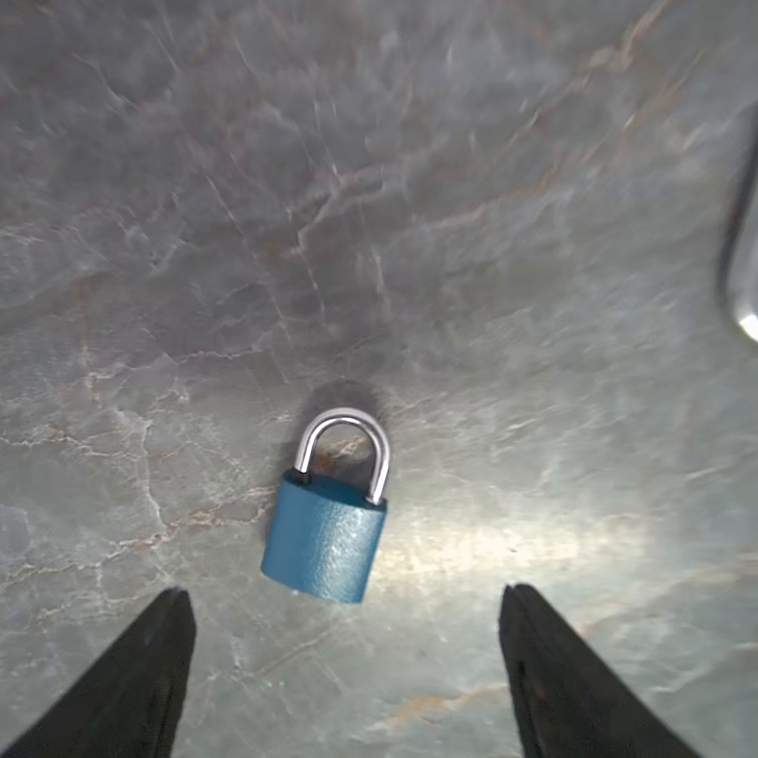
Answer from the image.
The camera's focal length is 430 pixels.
Would a straight approach by the gripper miss the blue padlock by more than 0.03 m? Reply YES or NO. NO
How should the blue padlock at [328, 519] be displaced, using the camera's left/right, up/down and forward/back directions, so that it sits where the shiny silver shackle at [333, 417] is? I need it in meters. A rough figure will do. 0.00 right; 0.03 up; 0.01 forward
